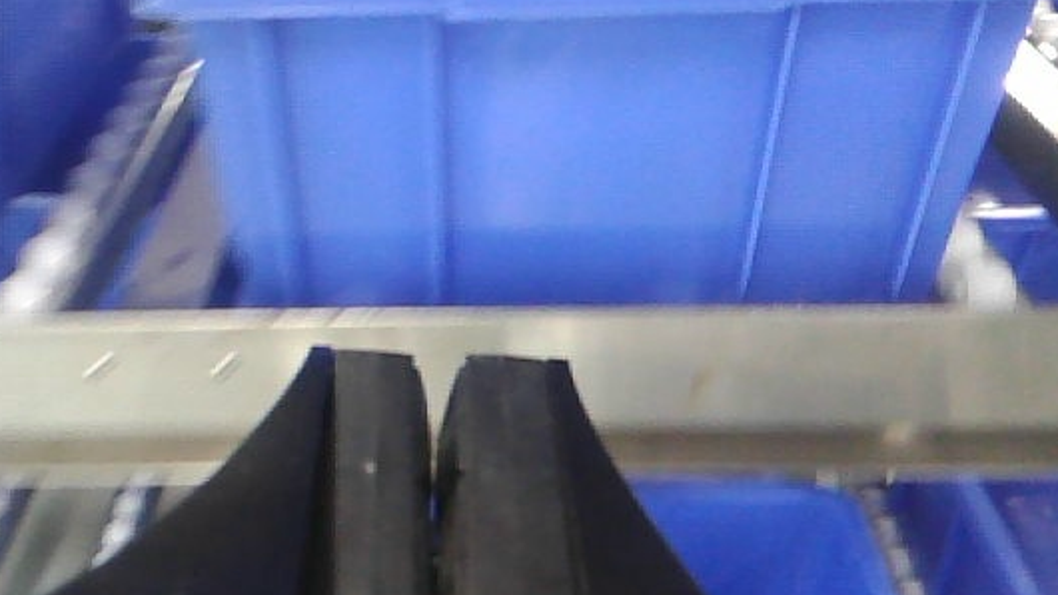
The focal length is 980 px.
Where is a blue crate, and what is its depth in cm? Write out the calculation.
Pixel: (613, 110)
Opposite edges: (188, 37), (1021, 37)
Span in pixels = 1021 - 188 = 833 px
True span ~ 33.1 cm
Depth = focal length * true span / span in pixels = 980 * 33.1 / 833 = 38.9 cm
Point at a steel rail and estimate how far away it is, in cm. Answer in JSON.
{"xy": [753, 380], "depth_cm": 44.8}
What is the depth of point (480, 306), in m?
0.47
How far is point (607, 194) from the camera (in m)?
0.43
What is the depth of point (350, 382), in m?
0.11
